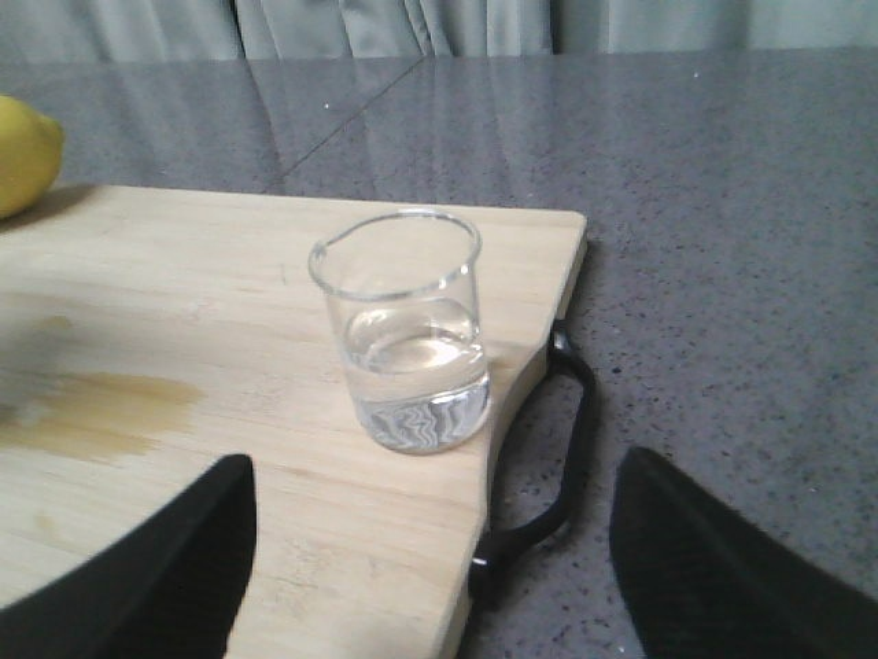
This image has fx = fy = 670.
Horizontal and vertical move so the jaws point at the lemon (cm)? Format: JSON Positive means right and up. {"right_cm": -21.8, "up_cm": 3.3}
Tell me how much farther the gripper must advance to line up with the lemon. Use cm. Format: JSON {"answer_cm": 28.0}
